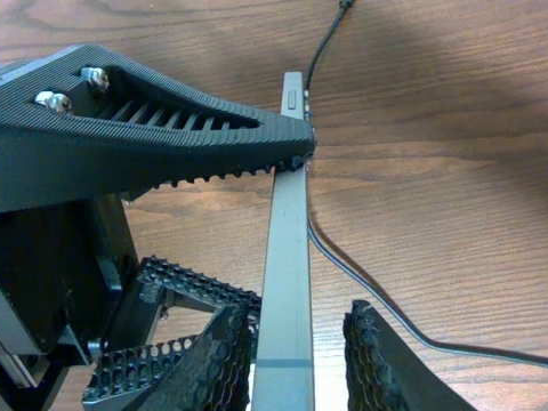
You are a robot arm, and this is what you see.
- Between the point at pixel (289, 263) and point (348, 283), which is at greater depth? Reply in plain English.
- Point (348, 283) is further away.
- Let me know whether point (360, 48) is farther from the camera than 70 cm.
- No
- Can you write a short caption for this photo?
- A long grey bar and a dark cable on a wooden surface, seen between black gripper parts.
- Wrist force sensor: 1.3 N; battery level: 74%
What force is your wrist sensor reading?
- My wrist force sensor reads 1.3 N.
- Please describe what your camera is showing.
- A long, narrow grey bar stretches away over a brown wooden surface beside a thin dark cable, with black ridged and studded gripper parts around it.
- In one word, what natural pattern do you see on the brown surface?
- Grain
